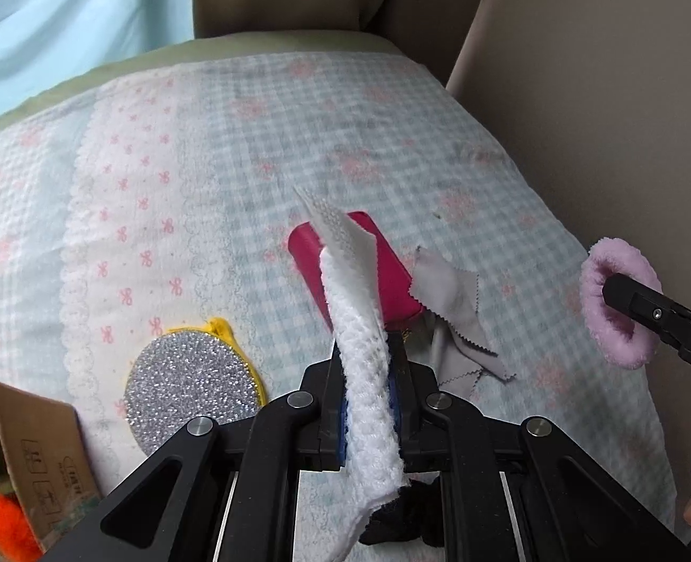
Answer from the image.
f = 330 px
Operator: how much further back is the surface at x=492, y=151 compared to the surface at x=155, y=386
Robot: 17.9 centimetres.
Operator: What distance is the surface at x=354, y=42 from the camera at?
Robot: 47.2 centimetres.
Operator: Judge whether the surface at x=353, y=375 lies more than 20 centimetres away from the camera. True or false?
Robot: False.
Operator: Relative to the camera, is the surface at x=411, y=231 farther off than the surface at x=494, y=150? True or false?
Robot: False.
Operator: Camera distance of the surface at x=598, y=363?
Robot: 25.9 centimetres.
